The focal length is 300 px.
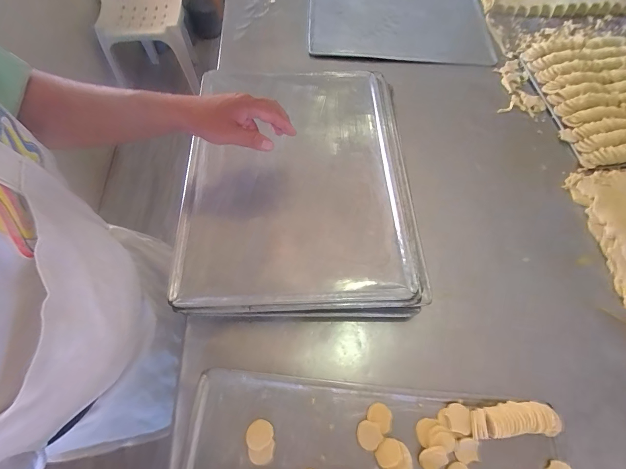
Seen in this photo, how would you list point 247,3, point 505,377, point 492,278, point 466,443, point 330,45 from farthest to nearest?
1. point 247,3
2. point 330,45
3. point 492,278
4. point 505,377
5. point 466,443

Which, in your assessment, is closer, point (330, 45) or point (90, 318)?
point (90, 318)

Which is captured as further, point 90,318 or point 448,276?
point 448,276

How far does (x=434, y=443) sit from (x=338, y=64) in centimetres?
71.7

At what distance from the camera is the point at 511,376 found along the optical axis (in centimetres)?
40.2

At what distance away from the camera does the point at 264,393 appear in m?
0.38

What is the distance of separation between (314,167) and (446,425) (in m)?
0.41

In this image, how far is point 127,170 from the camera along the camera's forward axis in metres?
1.55

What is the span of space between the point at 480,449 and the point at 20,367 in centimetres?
45.8

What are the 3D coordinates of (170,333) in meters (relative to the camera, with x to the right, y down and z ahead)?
(-0.243, 0.169, 0.515)

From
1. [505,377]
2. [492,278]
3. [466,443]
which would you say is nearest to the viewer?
[466,443]

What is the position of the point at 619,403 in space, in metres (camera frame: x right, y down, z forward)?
(0.403, 0.223, 0.400)

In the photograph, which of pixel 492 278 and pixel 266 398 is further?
pixel 492 278

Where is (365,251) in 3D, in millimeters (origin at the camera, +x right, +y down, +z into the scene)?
(74, 24, 432)

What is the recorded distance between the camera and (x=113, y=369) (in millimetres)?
324

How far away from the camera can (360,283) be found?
1.347 ft

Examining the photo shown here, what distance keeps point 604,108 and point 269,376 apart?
81.8cm

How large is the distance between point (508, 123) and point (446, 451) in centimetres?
62.0

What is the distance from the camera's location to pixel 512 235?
0.49 m

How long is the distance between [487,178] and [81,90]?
0.62m

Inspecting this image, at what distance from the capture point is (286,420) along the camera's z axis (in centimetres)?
37.1

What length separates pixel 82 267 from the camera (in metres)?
0.23

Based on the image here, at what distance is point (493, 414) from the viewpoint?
1.220ft
